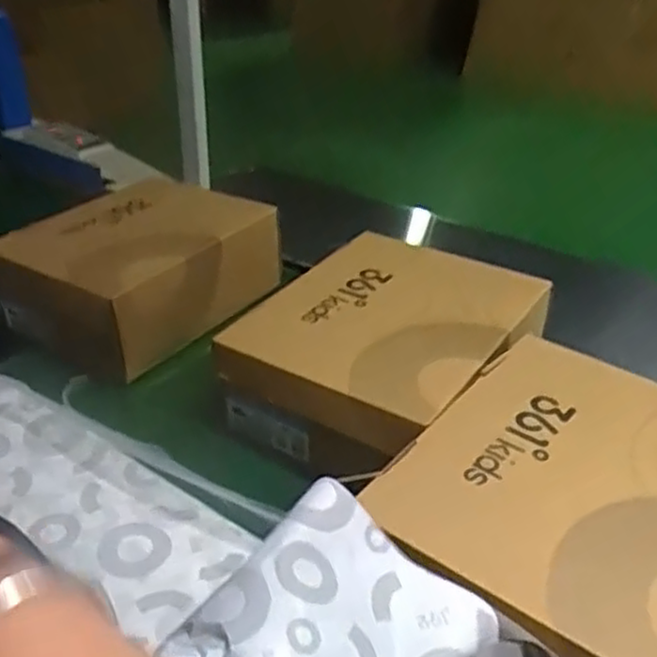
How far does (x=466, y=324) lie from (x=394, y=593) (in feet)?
1.219

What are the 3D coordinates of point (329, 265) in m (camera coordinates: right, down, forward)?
(0.000, -0.068, 0.800)

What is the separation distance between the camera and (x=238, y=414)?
740 millimetres

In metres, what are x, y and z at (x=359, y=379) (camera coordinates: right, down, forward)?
(0.028, 0.047, 0.678)

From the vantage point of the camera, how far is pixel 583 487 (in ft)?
1.804

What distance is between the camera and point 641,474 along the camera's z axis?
56.2 cm

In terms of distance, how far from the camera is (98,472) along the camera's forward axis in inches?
21.07

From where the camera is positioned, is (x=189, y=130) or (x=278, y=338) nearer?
(x=278, y=338)

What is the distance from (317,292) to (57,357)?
32.6 cm

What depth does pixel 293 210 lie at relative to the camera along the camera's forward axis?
1.244 meters

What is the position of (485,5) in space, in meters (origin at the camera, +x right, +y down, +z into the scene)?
(0.527, -1.091, 2.566)

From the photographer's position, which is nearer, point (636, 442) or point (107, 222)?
point (636, 442)

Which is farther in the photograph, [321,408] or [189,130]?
[189,130]

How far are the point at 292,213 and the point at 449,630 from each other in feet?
3.077

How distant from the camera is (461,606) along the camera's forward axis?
0.399 m

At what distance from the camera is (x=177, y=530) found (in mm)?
495

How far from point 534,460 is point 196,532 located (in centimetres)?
26.5

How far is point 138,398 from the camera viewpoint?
81.9 centimetres

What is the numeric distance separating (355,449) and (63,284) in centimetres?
35.5

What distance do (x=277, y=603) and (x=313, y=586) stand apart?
24 millimetres

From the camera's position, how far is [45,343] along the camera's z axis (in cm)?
84.0

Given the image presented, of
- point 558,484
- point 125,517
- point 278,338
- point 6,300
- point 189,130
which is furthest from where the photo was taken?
point 189,130

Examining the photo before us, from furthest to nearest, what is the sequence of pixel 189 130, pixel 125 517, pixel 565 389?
pixel 189 130, pixel 565 389, pixel 125 517
